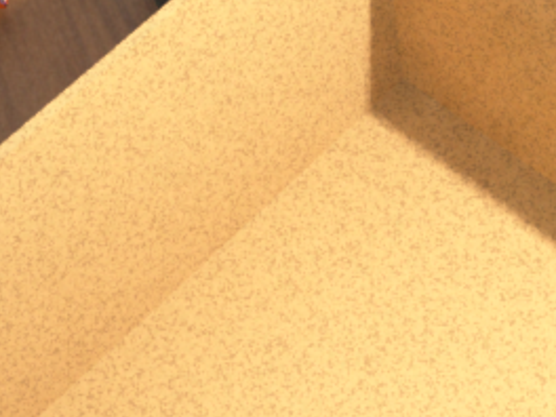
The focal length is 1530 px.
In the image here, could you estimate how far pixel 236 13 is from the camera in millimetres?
855

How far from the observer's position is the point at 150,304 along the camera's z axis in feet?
3.165

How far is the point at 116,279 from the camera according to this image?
3.017ft

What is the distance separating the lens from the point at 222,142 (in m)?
0.919

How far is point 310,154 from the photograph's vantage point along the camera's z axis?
1.005m

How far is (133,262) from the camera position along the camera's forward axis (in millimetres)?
922
